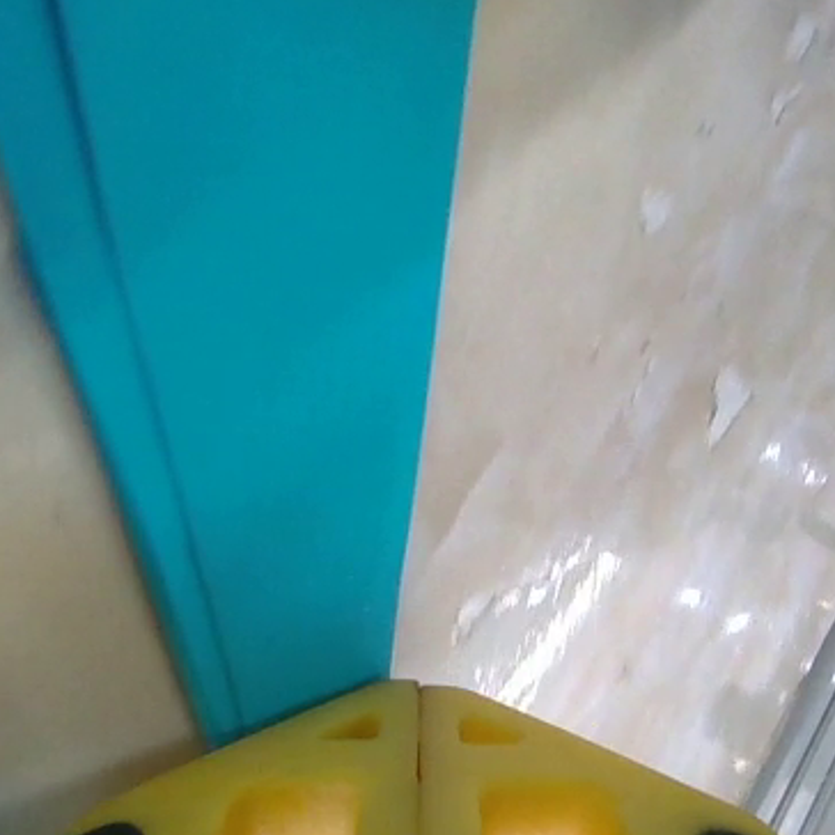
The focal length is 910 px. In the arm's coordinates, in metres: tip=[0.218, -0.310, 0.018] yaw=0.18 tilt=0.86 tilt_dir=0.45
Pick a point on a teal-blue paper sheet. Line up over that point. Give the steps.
Teal-blue paper sheet: pixel (209, 40)
Where the gripper would land: (384, 714)
Error right in the image ≈ -0.021 m
Error up in the image ≈ 0.065 m
Image right, in the arm's axes = (cos(yaw), sin(yaw)) = (cos(0.18), sin(0.18)) = (0.984, 0.179)
Image up, in the arm's axes = (-sin(yaw), cos(yaw)) = (-0.179, 0.984)
Move = error right × image right + error up × image up = -0.021 × (0.984, 0.179) + 0.065 × (-0.179, 0.984) = (-0.032, 0.060) m
Target = tip + move = (0.218, -0.310) + (-0.032, 0.060) = (0.186, -0.250) m
Length of the move = √((-0.032)² + 0.060²) = 0.068 m
Already lined up (within 0.02 m)? 0.068 ≥ 0.02, so no
